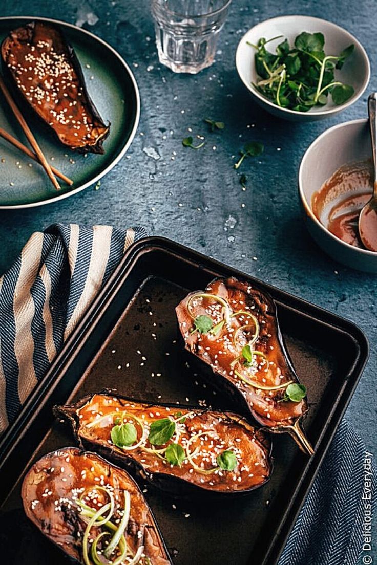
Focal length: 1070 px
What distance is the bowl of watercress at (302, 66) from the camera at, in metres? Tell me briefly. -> Somewhere near 0.977 m.
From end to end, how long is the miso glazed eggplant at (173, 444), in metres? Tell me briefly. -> around 0.164 m
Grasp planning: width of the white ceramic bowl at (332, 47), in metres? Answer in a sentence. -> That'd be about 0.125 m.
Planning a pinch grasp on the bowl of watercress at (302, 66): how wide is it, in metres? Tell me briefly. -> Just about 0.123 m.
